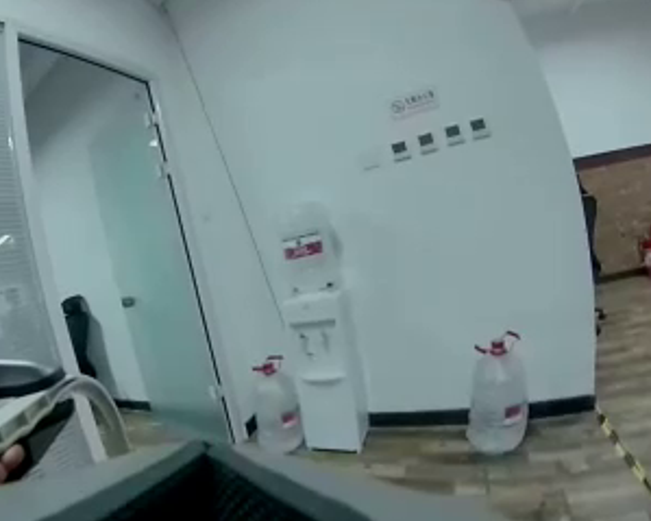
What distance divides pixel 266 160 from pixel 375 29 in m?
0.881

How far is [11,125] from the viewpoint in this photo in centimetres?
77.2

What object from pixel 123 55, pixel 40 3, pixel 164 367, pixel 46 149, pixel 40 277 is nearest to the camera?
pixel 40 277

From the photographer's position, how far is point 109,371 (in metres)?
2.259

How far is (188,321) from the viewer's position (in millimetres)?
1711

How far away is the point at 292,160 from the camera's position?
1.736 metres

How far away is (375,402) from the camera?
1.757 m

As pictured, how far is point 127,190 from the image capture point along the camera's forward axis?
5.927 feet

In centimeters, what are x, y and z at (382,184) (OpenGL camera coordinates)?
(27.9, 36.5, -163.8)

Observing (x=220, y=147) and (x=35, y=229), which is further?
(x=220, y=147)

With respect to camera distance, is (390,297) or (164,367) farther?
(164,367)

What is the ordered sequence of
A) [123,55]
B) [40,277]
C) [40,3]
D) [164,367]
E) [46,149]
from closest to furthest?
[40,277] < [40,3] < [123,55] < [164,367] < [46,149]

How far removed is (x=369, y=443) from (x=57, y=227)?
293.0 cm

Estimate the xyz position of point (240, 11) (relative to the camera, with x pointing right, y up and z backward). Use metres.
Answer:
(-0.411, 1.501, -1.706)

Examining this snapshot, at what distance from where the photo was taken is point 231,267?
6.166 ft

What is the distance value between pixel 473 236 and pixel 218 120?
4.899ft

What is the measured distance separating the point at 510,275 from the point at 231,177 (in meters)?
1.516

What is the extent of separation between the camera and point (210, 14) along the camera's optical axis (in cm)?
175.2

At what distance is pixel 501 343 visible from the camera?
139.9 centimetres

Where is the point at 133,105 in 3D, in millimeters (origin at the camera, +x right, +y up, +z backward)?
(-1098, 979, -1683)

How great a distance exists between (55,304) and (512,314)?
6.206 feet

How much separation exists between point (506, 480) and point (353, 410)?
721mm
